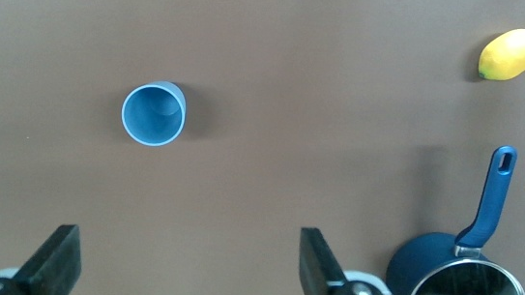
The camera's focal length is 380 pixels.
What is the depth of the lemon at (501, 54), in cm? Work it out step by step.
Actual size: about 6.3 cm
Edge pixels: (501, 34), (501, 79)
Size in pixels = 79 - 34 = 45 px
Depth = focal length * actual size / size in pixels = 380 * 6.3 / 45 = 53.2 cm
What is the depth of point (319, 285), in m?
0.119
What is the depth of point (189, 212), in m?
0.602
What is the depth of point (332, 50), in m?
0.549
